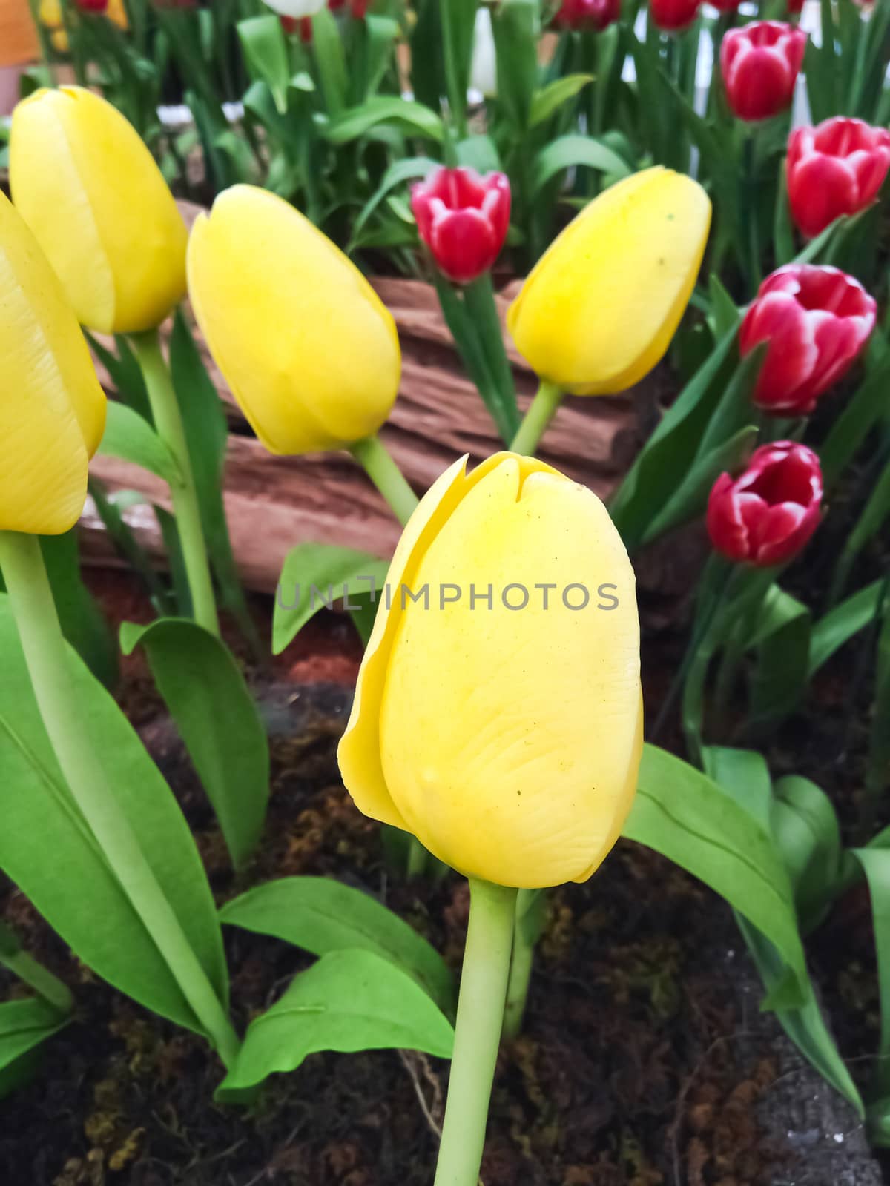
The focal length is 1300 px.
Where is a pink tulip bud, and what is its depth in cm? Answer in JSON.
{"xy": [805, 335], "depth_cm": 34.3}
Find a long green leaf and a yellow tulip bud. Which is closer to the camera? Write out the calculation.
Long green leaf: at (716, 847), depth ≈ 30.1 cm
Yellow tulip bud: at (502, 677), depth ≈ 21.1 cm
Comparison: 21.1 < 30.1
Closer to the camera: yellow tulip bud
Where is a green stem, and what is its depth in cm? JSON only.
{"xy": [185, 486], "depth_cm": 37.5}
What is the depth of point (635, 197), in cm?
30.3
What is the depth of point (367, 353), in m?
0.293
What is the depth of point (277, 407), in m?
0.297
